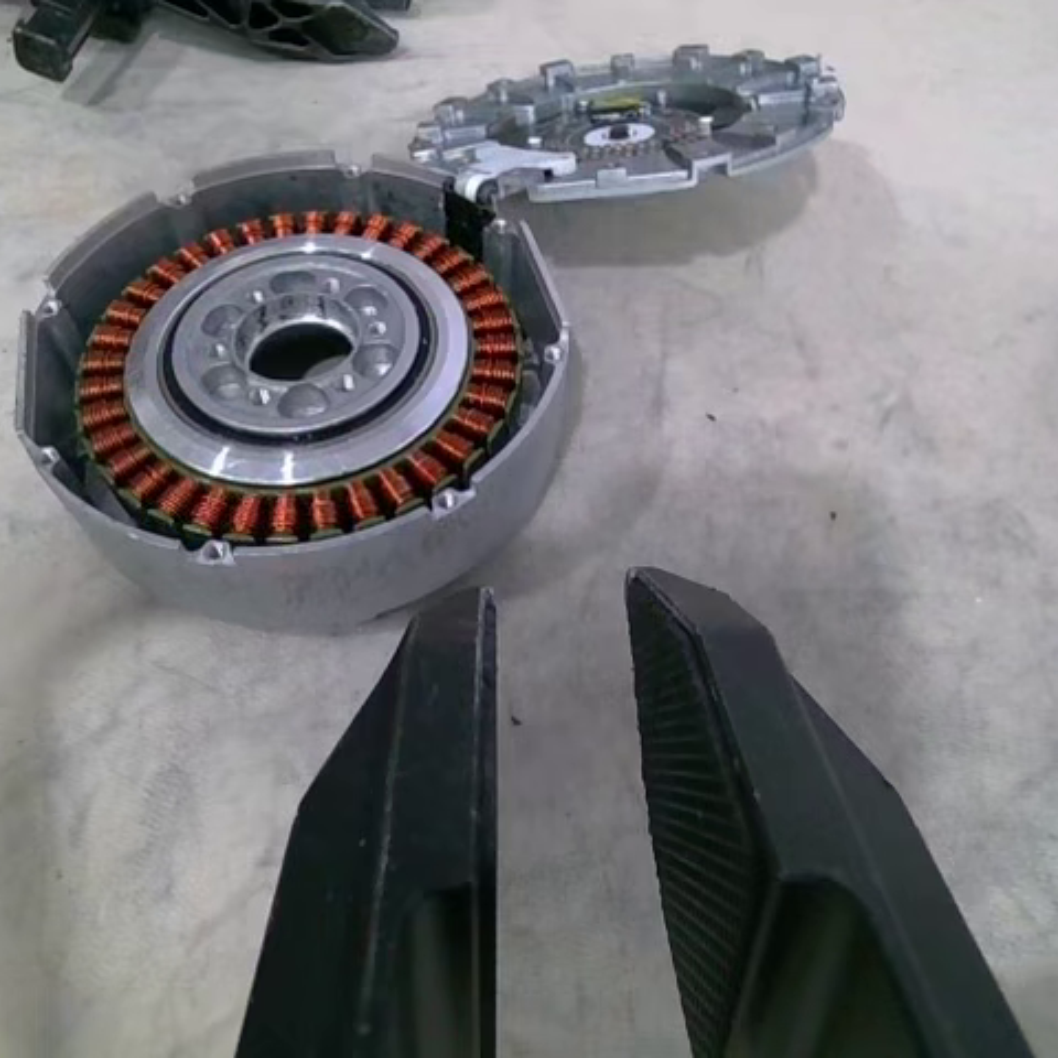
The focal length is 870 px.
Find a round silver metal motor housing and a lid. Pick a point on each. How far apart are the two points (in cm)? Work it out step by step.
Round silver metal motor housing: at (245, 417), depth ≈ 13.7 cm
Lid: at (629, 126), depth ≈ 18.5 cm
Offset in the image plane ≈ 9.8 cm
Depth offset = 18.5 - 13.7 = 4.8 cm
Distance = sqrt(offset in the image plane^2 + depth offset^2) = sqrt(9.8^2 + 4.8^2) = 10.9 cm
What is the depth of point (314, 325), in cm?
15.5
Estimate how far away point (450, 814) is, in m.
0.06
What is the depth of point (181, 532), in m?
0.13
